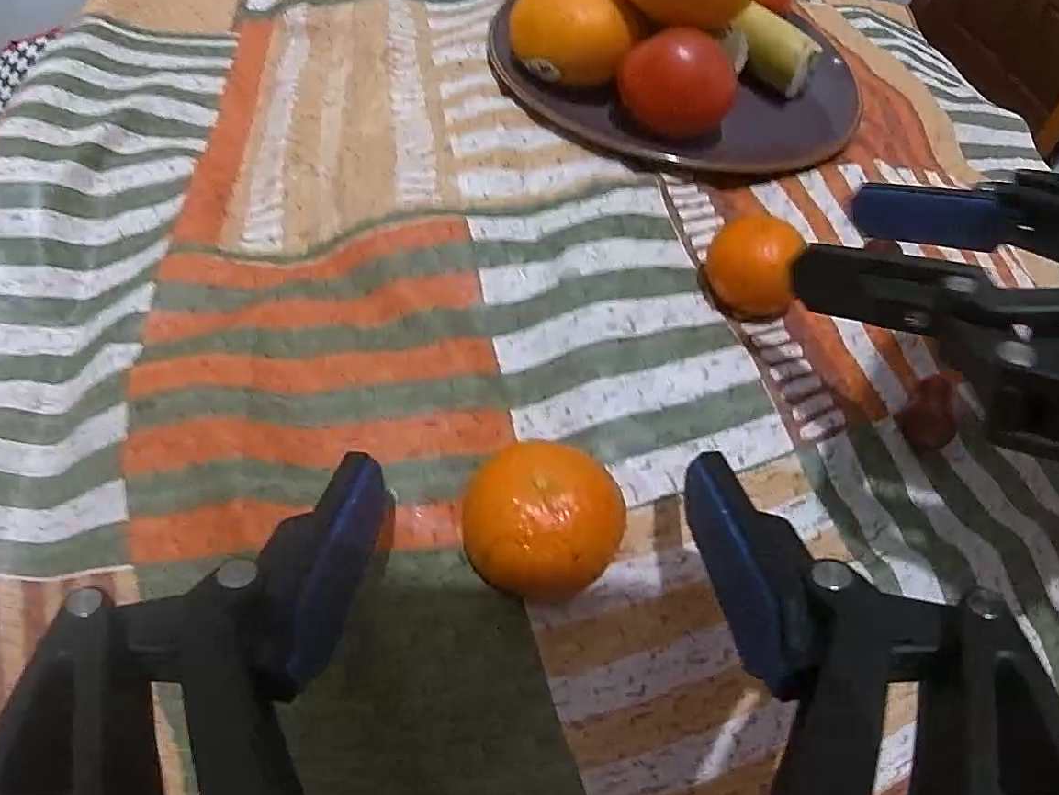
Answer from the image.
A robot ignoring depth compares the image sizes of the large orange @ (x=543, y=510) and the tomato @ (x=675, y=83). Would it underestimate or overestimate the true size of the large orange @ (x=543, y=510) relative to the tomato @ (x=675, y=83)? -> overestimate
Does the large orange @ (x=543, y=510) sit sideways between the big orange @ (x=752, y=253) and the image's right edge? -> no
If a horizontal line swept down the image from its top edge, which would it touch first, the big orange @ (x=752, y=253) or the tomato @ (x=675, y=83)? -> the tomato
With y growing downward, would a filter keeping objects whose y is smaller than the y of the large orange @ (x=543, y=510) keep the big orange @ (x=752, y=253)? -> yes
Suppose the picture is mirrored top-to-bottom. Is the big orange @ (x=752, y=253) then to the right or left of the large orange @ (x=543, y=510)? -> right
